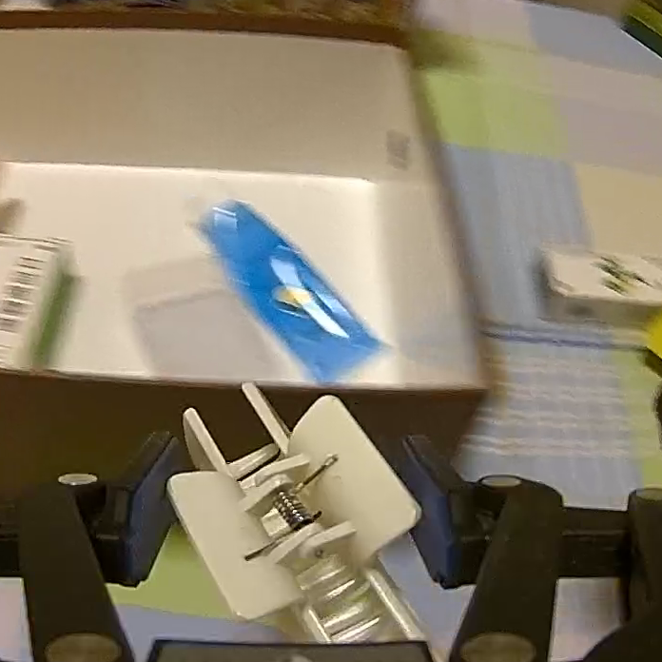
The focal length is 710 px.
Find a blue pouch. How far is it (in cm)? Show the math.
Location: (269, 272)
Endpoints: (212, 209), (353, 368)
Size in the image = √((353 − 212)² + (368 − 209)²) = 213 px
True size ≈ 12.1 cm
Distance = focal length × true size ÷ size in the image = 710 × 12.1 ÷ 213 = 40.3 cm
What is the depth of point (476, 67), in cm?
59.4
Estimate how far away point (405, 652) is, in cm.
6.1
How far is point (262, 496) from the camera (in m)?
0.131
